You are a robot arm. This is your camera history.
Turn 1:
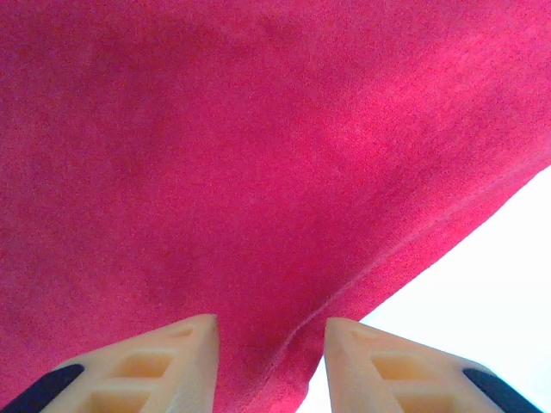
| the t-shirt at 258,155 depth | 10.8 cm |
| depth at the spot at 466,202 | 10.3 cm |
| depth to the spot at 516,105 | 9.4 cm |
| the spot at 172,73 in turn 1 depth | 10.5 cm |
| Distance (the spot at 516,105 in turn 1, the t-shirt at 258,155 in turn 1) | 7.5 cm |
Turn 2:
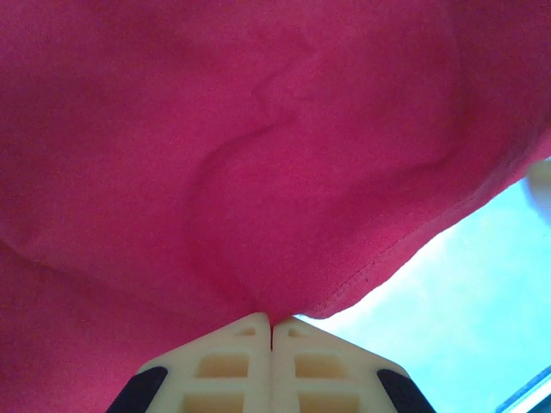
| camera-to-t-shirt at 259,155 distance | 14.1 cm |
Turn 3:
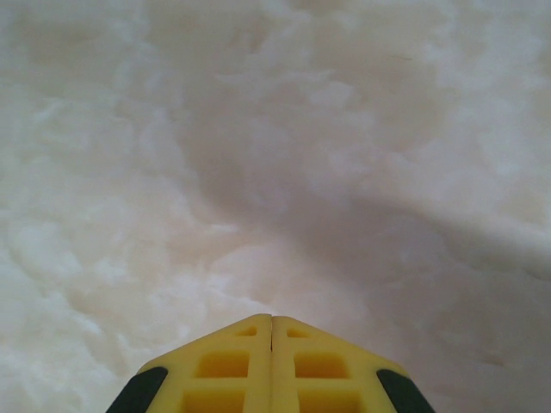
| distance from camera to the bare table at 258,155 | 17.0 cm |
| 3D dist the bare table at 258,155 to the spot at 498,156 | 11.5 cm |
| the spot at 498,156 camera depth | 15.9 cm |
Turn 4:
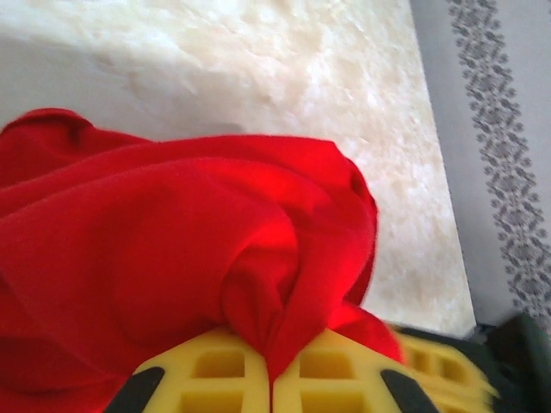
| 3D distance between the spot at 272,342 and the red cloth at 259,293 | 1.1 cm |
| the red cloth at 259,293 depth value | 7.6 cm |
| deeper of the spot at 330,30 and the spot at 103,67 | the spot at 330,30 |
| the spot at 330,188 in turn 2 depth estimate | 14.1 cm |
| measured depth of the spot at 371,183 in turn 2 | 14.0 cm |
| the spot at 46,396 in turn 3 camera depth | 17.2 cm |
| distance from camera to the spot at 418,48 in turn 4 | 59.8 cm |
